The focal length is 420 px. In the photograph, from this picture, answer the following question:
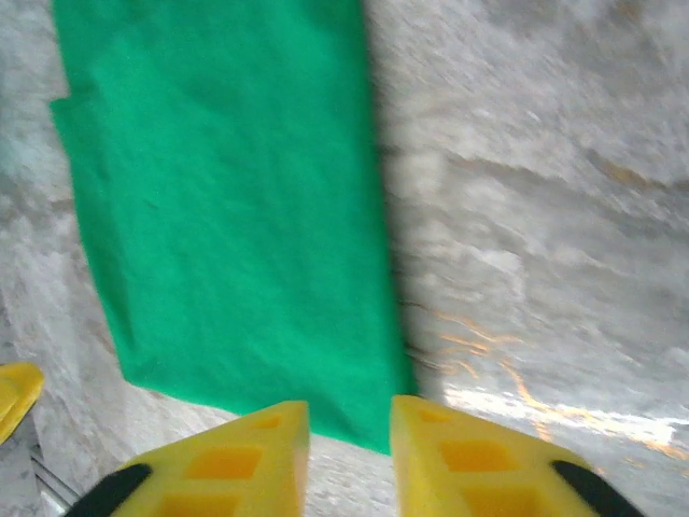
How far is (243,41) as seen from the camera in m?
0.18

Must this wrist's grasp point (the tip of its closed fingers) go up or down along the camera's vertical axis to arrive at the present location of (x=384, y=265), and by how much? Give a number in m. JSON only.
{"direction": "up", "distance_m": 0.033}

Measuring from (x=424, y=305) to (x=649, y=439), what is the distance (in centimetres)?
7.6

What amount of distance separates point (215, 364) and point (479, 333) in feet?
0.50

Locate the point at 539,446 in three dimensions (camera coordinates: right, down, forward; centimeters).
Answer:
(3.1, 3.0, 6.8)

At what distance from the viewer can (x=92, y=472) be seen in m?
0.46

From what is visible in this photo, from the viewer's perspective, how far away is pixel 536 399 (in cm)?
13.5

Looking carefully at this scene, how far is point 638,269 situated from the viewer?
11.1 cm

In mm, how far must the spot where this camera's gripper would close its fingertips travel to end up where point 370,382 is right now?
76

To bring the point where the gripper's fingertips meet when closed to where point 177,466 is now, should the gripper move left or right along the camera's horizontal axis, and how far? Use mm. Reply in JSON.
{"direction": "left", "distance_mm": 27}

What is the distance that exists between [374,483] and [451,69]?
172 mm

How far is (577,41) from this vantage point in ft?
0.36

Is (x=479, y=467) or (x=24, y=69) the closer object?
(x=479, y=467)

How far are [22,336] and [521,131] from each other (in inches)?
25.68

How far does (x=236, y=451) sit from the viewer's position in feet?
0.23

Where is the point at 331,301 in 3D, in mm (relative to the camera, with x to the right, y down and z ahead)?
(-6, 17, 172)

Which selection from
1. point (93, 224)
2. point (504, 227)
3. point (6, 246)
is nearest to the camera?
point (504, 227)

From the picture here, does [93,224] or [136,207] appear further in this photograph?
[93,224]

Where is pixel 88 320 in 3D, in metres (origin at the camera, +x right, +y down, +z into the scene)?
(-0.233, 0.056, 0.378)

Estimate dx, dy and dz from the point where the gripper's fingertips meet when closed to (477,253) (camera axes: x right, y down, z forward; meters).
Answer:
(0.042, -0.037, 0.045)

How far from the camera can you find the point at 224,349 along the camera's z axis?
0.739ft

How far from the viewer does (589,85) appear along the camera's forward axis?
0.362 feet

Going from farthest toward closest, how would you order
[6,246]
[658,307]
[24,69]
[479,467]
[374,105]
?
[6,246] > [24,69] > [374,105] > [658,307] > [479,467]

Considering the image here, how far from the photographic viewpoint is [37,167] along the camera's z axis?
39.2 cm

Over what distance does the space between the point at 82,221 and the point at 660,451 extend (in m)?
0.34

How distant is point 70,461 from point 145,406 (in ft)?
0.93

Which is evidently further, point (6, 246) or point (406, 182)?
point (6, 246)
